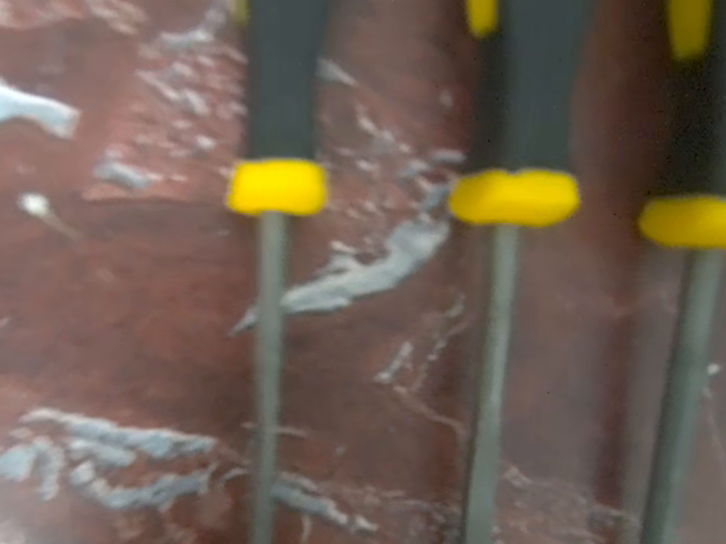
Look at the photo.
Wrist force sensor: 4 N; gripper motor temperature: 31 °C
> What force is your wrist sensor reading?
My wrist force sensor reads 4 N.
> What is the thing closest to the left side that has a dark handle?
A tool with a thin metal rod
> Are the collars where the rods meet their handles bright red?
No, those collars are yellow.
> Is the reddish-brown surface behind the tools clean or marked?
It is marked with whitish-grey streaks and patches.
> distance camera the laid-out file located at column 256, row 500
Reply in plain English.
The depth at the laid-out file located at column 256, row 500 is 3.8 inches.
